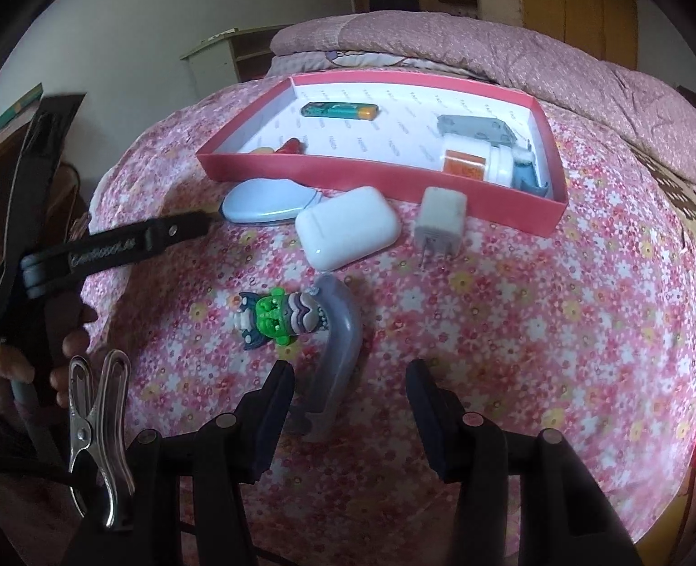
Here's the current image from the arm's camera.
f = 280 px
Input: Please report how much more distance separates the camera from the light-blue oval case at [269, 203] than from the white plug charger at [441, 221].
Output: 42 mm
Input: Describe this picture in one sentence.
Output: A gripper's dark jaws reach over a floral cloth holding several small items and a shallow open box, with part of a hand and another dark device at the left.
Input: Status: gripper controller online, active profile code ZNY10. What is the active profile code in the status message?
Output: The active profile code is ZNY10.
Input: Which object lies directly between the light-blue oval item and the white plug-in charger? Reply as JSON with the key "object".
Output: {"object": "white rounded case"}
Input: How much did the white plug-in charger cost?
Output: The photo can't show what the charger cost, so I can't tell.
